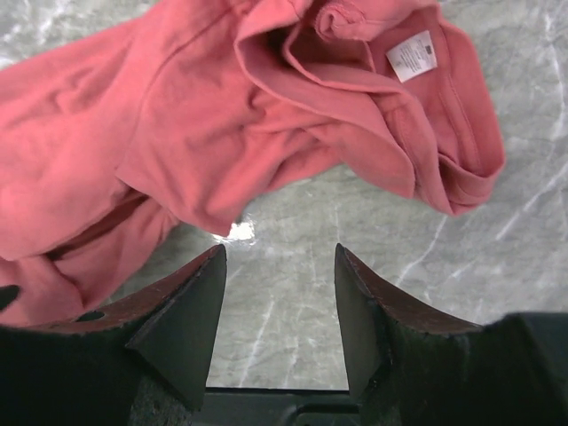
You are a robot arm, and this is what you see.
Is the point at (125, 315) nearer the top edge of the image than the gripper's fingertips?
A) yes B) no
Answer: B
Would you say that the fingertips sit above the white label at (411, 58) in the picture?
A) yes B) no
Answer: B
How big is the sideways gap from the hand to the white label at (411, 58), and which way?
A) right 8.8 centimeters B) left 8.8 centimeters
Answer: A
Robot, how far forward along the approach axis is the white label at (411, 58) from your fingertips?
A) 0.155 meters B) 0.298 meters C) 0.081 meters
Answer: A
